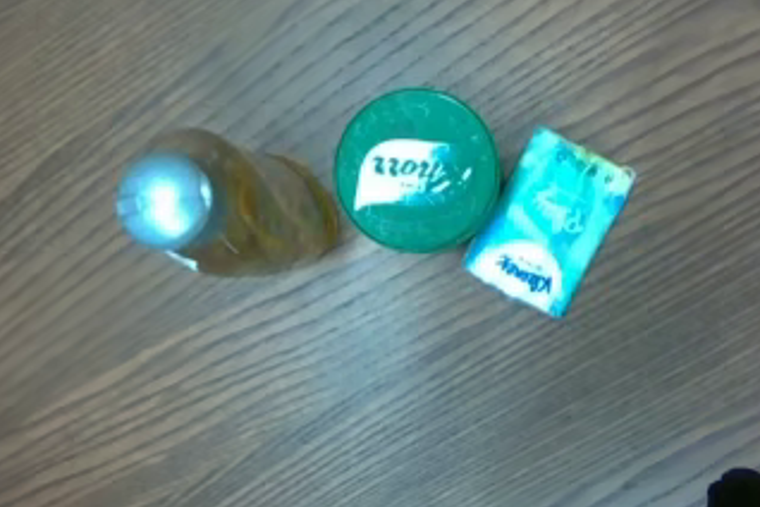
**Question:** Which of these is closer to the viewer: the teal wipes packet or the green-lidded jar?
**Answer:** the green-lidded jar

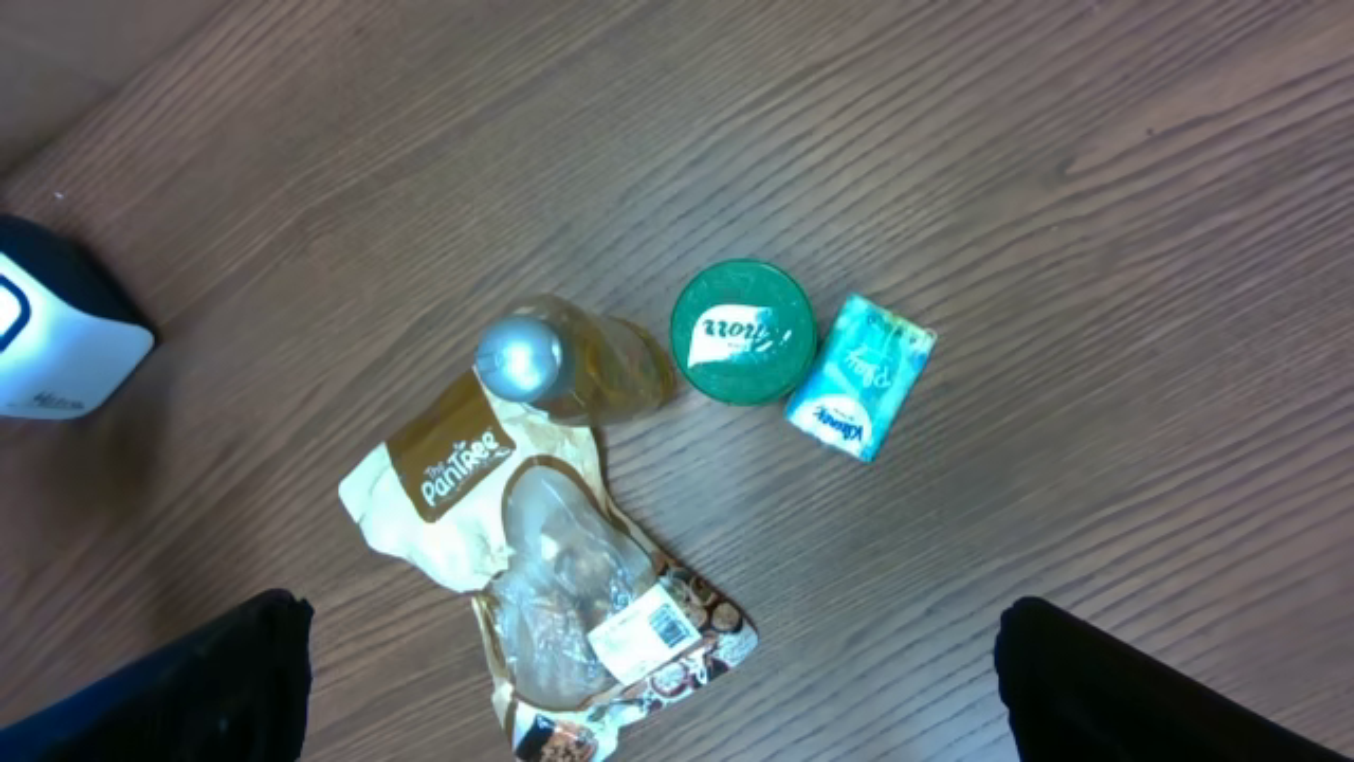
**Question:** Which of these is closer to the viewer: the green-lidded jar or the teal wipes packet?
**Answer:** the green-lidded jar

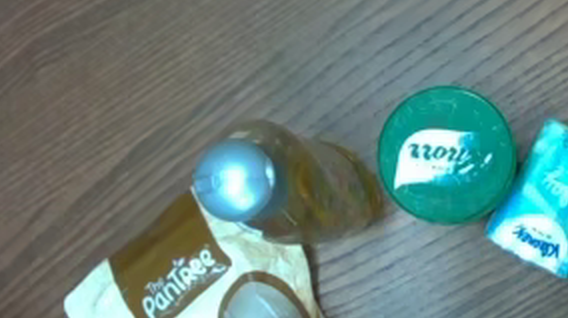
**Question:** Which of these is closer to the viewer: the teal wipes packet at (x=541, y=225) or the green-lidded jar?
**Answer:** the green-lidded jar

